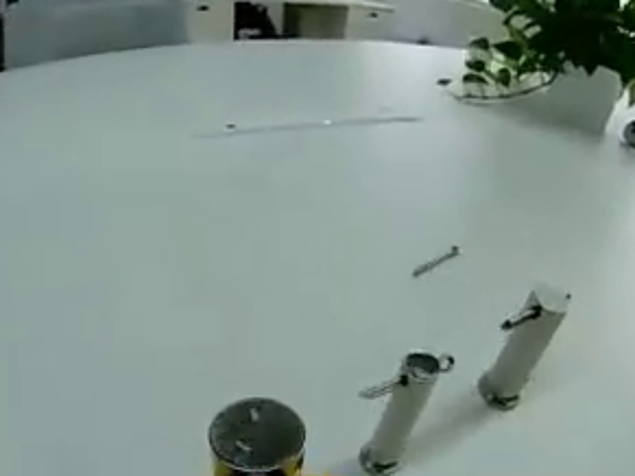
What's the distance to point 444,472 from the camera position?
18.0 cm
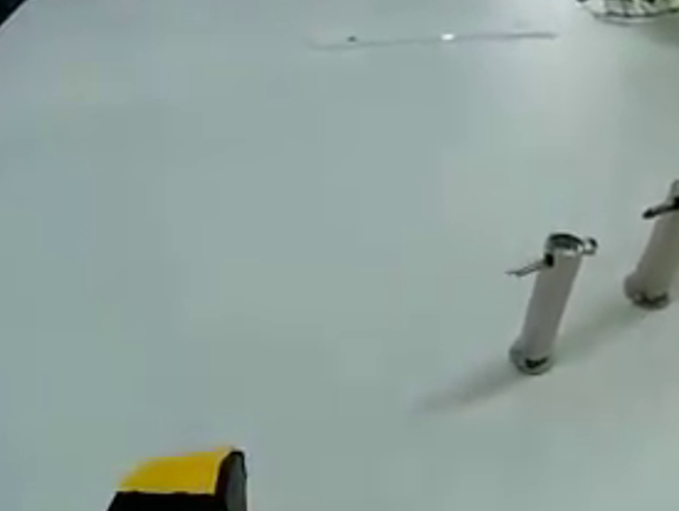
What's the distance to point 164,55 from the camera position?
47.9 cm
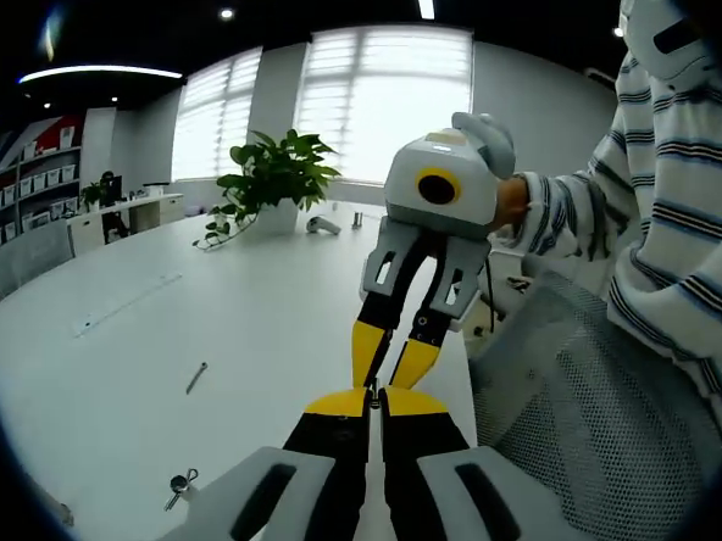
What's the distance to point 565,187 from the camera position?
21.9 cm
